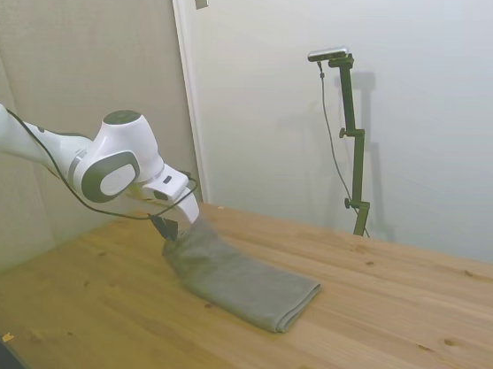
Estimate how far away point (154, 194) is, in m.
0.693
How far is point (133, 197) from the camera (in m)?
0.777
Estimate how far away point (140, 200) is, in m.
0.769
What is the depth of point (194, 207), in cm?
72.8
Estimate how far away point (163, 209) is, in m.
0.747
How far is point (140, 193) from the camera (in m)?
0.702
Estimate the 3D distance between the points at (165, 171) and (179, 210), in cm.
8.6
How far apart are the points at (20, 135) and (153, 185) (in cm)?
24.8
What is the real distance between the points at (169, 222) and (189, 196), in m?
0.110
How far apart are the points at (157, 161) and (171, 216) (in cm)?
13.3
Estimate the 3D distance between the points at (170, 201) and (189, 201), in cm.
4.1
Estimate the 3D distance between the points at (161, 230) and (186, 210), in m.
0.154
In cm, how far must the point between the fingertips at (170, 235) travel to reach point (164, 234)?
2.1
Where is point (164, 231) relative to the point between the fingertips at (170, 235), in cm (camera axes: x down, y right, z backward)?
-1.4, -1.3, 1.6
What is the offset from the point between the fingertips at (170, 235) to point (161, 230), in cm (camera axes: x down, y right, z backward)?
-1.7, -1.8, 2.0
